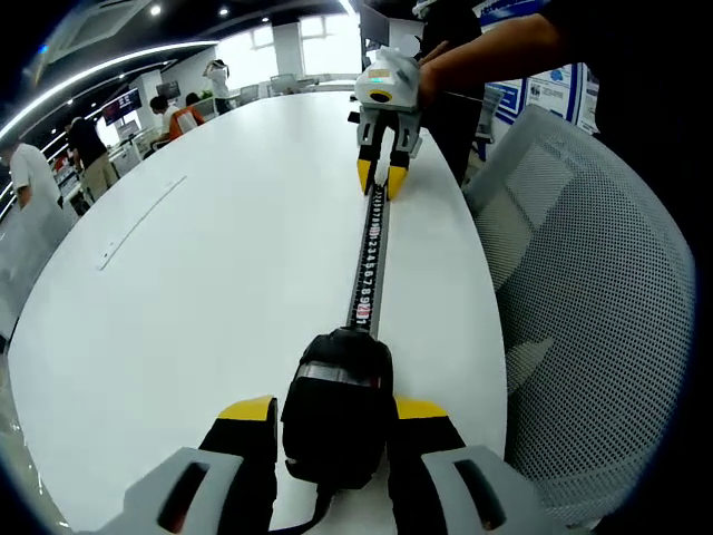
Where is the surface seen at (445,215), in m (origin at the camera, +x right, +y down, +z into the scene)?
(0.137, -0.088, 0.289)

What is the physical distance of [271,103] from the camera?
1.067 m

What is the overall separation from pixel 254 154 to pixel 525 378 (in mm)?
608

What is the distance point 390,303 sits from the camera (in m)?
0.208

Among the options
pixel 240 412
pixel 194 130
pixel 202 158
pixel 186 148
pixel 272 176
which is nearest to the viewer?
pixel 240 412

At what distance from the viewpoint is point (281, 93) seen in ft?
9.370

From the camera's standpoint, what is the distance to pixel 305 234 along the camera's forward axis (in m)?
0.268

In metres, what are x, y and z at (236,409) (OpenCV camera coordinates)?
(-0.044, 0.053, 0.081)

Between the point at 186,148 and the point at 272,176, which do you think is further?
the point at 186,148

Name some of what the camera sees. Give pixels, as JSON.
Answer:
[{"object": "mesh chair", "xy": [579, 278]}]

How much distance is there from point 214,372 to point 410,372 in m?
0.161

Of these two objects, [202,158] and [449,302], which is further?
[202,158]

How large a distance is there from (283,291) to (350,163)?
11.45 inches

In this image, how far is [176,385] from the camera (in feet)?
0.516

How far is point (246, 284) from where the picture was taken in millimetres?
225

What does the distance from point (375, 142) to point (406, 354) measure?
0.275m

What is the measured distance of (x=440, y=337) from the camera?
185mm

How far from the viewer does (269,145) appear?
49.2cm
